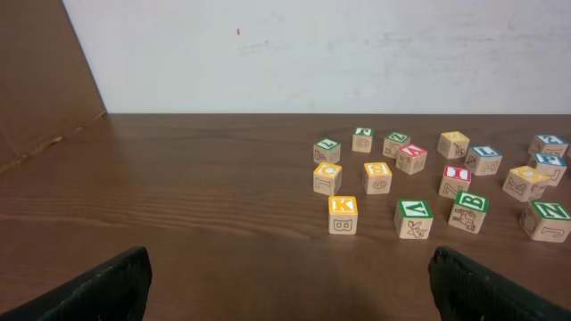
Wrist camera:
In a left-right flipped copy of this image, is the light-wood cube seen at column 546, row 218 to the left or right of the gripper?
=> left
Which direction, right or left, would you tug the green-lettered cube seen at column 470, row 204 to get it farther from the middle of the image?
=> right
